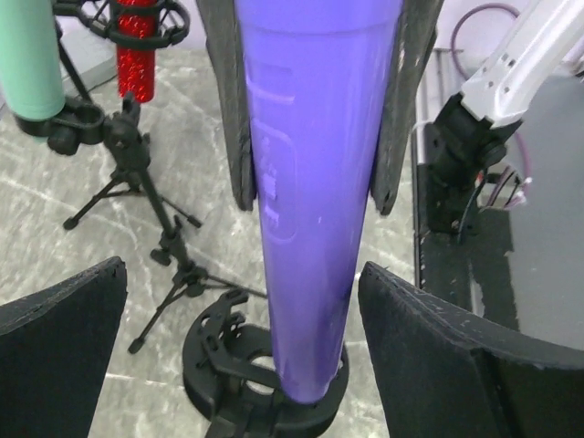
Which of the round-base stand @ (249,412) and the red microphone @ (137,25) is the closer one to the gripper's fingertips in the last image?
round-base stand
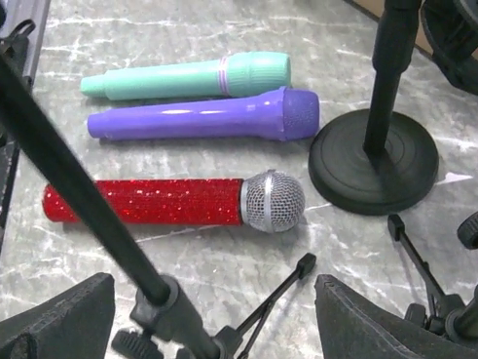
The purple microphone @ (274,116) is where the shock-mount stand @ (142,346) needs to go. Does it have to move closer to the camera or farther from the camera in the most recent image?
farther
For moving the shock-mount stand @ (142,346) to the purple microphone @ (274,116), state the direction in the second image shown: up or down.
up
